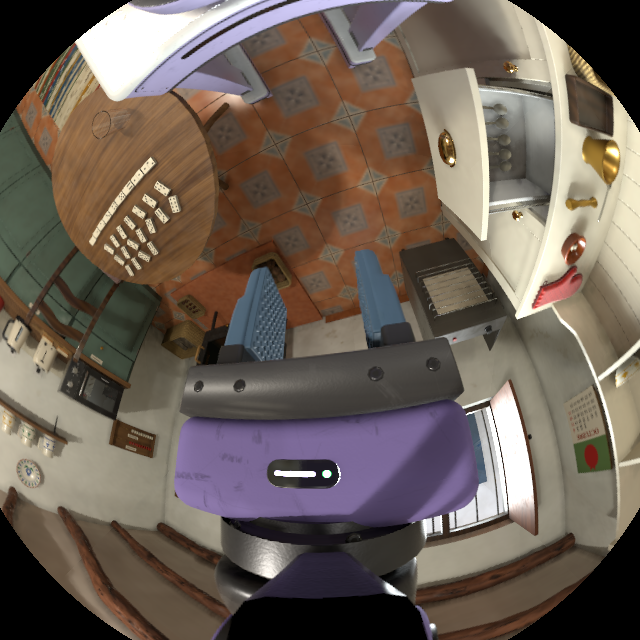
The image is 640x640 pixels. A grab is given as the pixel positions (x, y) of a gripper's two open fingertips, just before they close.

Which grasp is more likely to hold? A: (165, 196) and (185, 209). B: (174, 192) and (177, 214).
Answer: B

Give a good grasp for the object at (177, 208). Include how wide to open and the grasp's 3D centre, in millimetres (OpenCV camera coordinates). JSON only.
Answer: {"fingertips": [[167, 210], [183, 195]], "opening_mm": 73, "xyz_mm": [-385, -311, 449]}

